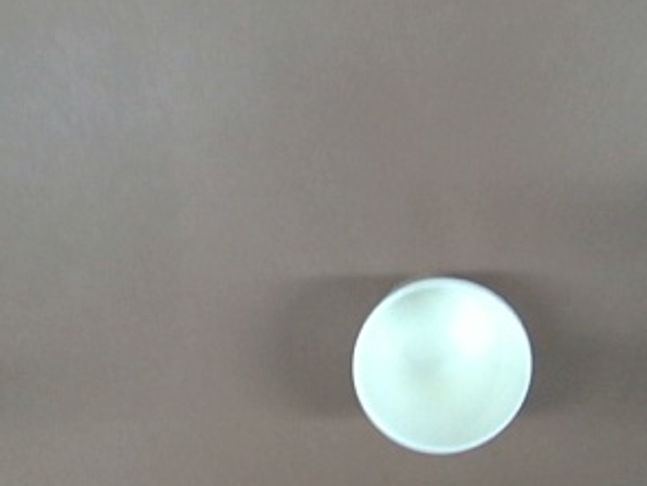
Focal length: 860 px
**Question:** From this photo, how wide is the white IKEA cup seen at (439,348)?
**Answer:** 0.08 meters.

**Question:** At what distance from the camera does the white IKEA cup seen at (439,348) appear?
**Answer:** 0.37 meters.

